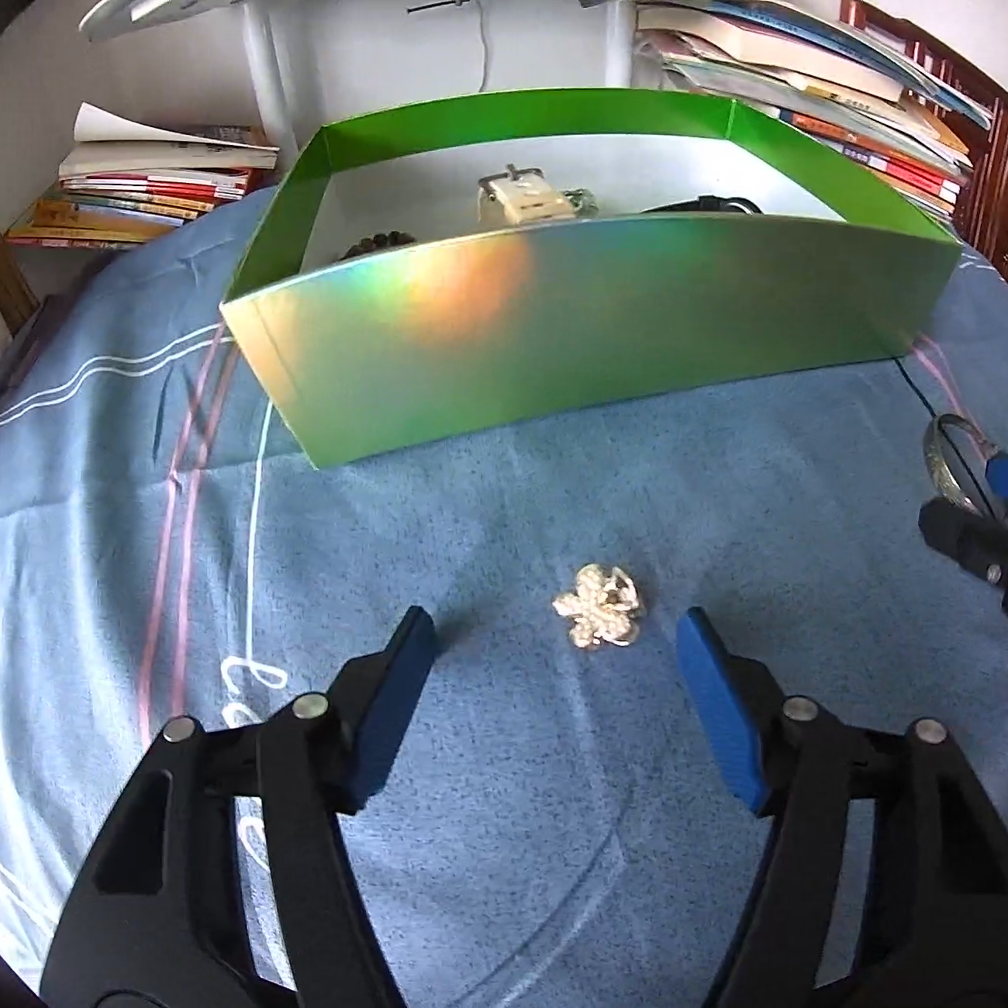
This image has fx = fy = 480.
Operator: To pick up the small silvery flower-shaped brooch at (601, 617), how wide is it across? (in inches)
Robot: 0.8 in.
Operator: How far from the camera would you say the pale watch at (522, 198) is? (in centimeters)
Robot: 14.2 cm.
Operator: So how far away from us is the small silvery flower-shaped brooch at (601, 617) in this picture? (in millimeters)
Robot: 124 mm.
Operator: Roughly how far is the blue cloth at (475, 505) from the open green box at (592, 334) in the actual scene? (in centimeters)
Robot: 6.2 cm.
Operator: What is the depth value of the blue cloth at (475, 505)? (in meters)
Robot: 0.145 m.
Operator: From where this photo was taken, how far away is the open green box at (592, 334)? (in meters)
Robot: 0.134 m.
